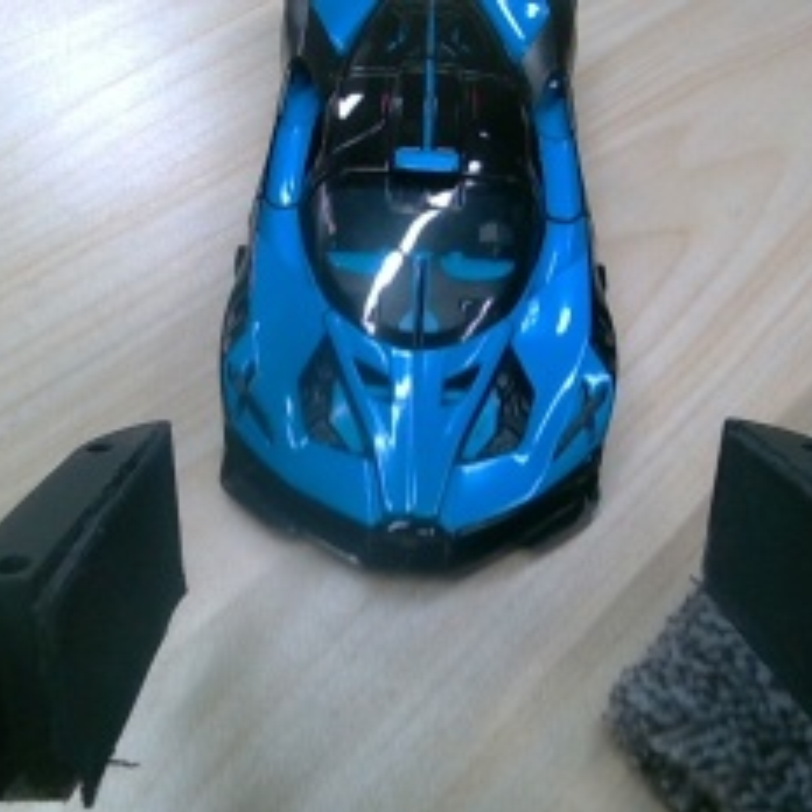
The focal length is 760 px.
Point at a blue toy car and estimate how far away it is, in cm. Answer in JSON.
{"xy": [414, 365], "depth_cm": 12.3}
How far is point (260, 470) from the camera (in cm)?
12.5
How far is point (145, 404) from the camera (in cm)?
15.0
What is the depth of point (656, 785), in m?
0.12
